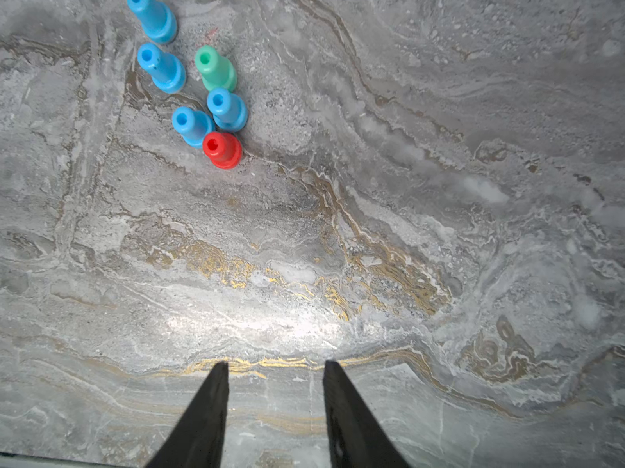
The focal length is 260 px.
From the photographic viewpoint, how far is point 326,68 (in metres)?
0.204

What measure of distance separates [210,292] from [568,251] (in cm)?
27.7

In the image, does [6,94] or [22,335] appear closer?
[6,94]

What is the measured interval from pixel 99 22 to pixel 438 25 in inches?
10.72

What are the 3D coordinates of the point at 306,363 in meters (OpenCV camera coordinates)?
(-0.006, 0.103, 0.228)

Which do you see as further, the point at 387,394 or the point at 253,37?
the point at 387,394

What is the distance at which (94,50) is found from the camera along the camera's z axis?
7.85 inches

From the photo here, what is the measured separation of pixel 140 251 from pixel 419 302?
239mm

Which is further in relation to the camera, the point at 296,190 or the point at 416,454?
the point at 416,454

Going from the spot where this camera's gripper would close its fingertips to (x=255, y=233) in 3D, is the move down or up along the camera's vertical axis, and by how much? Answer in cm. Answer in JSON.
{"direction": "up", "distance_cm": 4.9}

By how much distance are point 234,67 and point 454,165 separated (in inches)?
7.28

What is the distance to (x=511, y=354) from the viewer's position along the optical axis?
0.747 feet

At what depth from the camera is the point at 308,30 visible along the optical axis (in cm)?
20.1

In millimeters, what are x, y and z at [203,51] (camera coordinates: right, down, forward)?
(-74, -116, 169)

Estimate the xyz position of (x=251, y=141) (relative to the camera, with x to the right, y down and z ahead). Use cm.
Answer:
(-5.1, -7.1, 20.9)

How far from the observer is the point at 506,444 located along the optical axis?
235 millimetres

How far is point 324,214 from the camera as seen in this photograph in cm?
21.5

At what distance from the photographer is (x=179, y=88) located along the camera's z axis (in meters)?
0.201

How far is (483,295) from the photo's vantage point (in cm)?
22.3

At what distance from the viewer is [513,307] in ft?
0.735

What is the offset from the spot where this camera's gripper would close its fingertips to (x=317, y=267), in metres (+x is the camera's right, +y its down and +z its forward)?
(0.015, -0.023, 0.125)

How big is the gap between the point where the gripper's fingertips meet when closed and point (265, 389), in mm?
159

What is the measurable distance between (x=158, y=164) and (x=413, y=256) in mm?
223

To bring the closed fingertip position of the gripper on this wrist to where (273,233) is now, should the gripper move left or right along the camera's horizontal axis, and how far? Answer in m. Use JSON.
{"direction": "left", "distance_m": 0.022}

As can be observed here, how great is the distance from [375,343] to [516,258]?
0.398 feet
